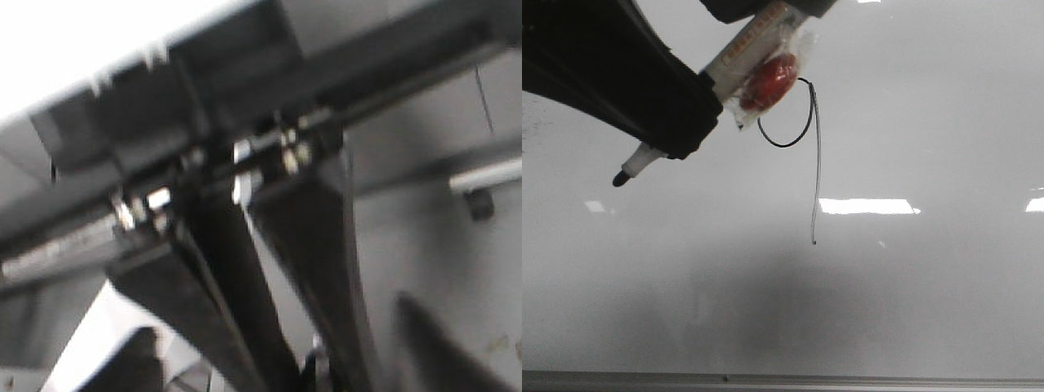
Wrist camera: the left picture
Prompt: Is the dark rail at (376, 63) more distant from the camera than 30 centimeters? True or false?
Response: false

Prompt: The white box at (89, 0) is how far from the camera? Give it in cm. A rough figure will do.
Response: It's roughly 11 centimeters from the lens.

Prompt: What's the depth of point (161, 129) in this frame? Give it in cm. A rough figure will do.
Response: Looks like 13 centimeters.

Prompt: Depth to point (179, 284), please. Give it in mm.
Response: Roughly 152 millimeters from the viewpoint.

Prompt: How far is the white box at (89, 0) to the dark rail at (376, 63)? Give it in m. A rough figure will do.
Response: It's about 0.06 meters.

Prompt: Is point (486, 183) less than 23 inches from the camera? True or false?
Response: false

